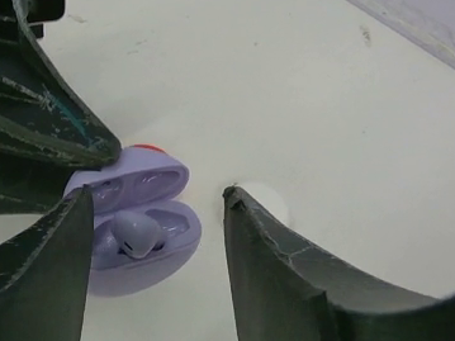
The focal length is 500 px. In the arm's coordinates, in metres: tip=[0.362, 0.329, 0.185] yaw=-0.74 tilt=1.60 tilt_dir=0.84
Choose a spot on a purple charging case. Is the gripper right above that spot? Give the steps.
Purple charging case: at (143, 183)
Spot straight below the gripper: (151, 226)
Error right in the image ≈ -0.004 m
Error up in the image ≈ 0.016 m
Image right, in the arm's axes = (cos(yaw), sin(yaw)) = (cos(-0.74), sin(-0.74)) = (0.738, -0.674)
Image up, in the arm's axes = (-sin(yaw), cos(yaw)) = (0.674, 0.738)
Move = error right × image right + error up × image up = -0.004 × (0.738, -0.674) + 0.016 × (0.674, 0.738) = (0.008, 0.015) m
New position = tip + move = (0.362, 0.329) + (0.008, 0.015) = (0.370, 0.344) m
Length of the move = √(0.008² + 0.015²) = 0.017 m
Lined up (within 0.02 m)? 0.017 < 0.02, so yes
